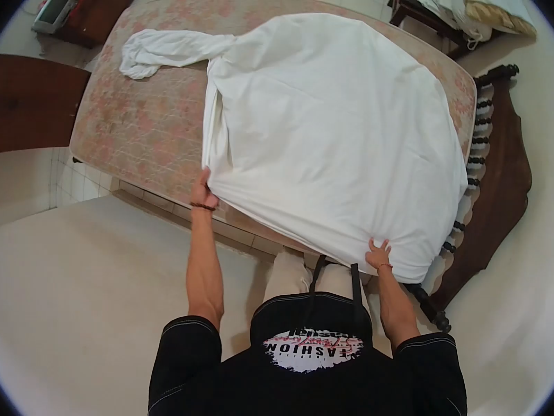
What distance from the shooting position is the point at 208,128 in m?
0.545

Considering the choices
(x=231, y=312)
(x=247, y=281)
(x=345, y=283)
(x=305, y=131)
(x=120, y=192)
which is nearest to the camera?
(x=345, y=283)

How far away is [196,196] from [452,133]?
2.898ft

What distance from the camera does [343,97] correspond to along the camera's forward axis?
2.083ft

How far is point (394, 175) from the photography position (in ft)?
2.178

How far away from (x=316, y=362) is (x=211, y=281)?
0.877ft

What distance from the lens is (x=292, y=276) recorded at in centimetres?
62.6

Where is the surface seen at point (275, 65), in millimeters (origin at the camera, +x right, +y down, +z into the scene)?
(-7, -484, 613)

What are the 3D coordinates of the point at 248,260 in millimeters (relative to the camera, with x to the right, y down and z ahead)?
(-164, 298, 1185)

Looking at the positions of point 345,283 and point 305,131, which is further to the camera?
point 305,131

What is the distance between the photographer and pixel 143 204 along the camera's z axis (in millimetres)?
1298

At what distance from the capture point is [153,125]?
2.394 ft

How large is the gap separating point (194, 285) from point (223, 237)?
0.937 meters

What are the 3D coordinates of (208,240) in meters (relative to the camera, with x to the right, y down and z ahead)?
(-0.158, 0.075, 0.472)

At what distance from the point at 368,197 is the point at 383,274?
281 millimetres

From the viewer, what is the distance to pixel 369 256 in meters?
0.653

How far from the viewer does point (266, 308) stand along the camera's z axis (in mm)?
818

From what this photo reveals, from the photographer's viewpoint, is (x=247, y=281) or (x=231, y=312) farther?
(x=247, y=281)

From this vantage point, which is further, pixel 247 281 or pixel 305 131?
pixel 247 281

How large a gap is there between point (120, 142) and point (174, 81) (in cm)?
37.2

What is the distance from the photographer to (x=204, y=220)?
0.495 m

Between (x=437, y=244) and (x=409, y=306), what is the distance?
17.67 inches

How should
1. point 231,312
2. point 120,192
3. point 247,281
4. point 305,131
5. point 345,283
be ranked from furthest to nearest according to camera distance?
point 120,192
point 247,281
point 231,312
point 305,131
point 345,283
